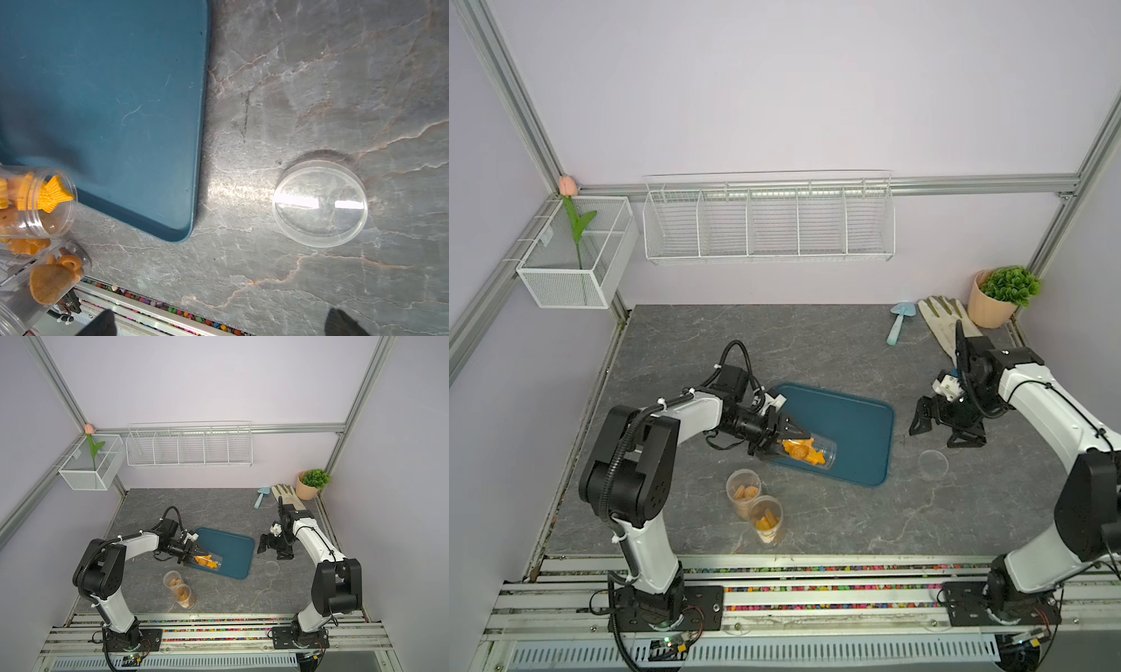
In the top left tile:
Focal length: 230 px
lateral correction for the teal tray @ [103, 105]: Left.
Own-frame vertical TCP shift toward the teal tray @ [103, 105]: Up.
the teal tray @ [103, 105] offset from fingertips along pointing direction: 6.3 inches.
